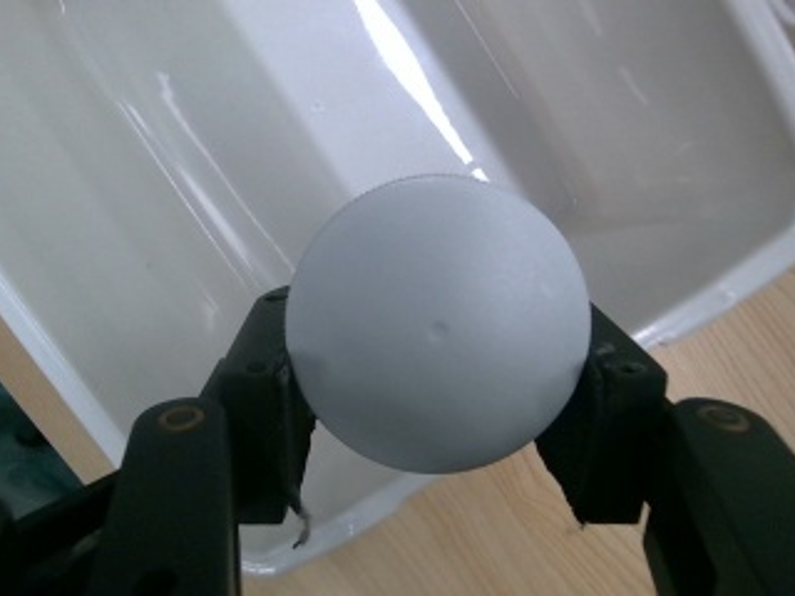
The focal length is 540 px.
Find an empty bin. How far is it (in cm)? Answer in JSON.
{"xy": [98, 150], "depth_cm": 24.7}
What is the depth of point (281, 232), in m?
0.249
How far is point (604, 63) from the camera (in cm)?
22.2
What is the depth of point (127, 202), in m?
0.250
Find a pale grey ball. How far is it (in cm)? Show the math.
Position in the image: (433, 324)
Opposite edges: (302, 391), (573, 256)
Size in pixels = sqrt((573 - 302)**2 + (391 - 256)**2) = 303 px
Physical size ~ 4.3 cm
Depth = focal length * physical size / size in pixels = 540 * 4.3 / 303 = 7.7 cm
